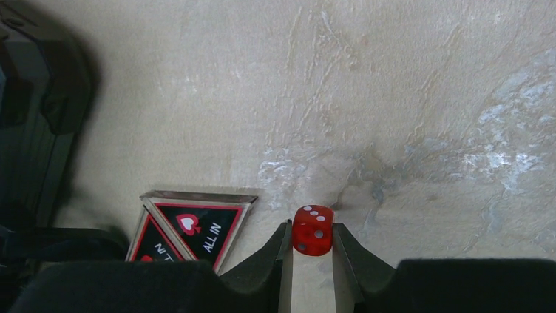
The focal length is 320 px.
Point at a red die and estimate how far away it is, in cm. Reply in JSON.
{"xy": [313, 218], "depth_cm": 14.4}
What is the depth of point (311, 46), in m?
0.149
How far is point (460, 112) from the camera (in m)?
0.143
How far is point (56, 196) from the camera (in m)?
0.214
